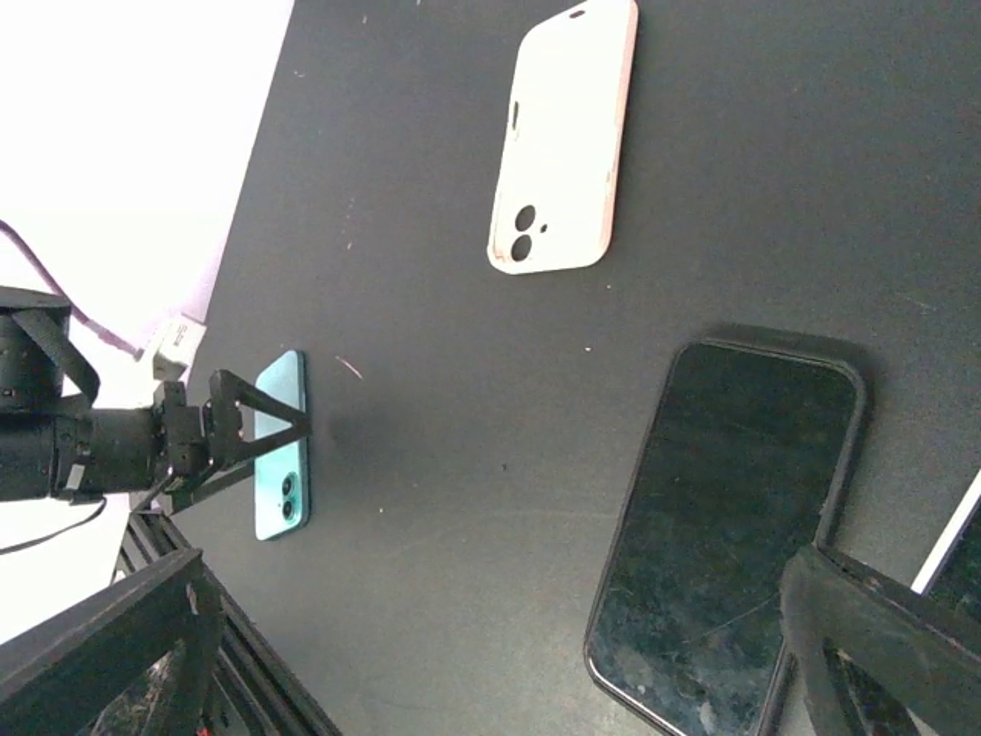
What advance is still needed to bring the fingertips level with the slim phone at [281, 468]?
317 mm more.
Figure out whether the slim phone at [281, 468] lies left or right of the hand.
Looks like left.
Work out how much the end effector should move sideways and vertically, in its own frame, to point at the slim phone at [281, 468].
The gripper should go 169 mm left and 205 mm down.
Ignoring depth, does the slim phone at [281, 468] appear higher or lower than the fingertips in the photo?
The slim phone at [281, 468] is higher in the photo.
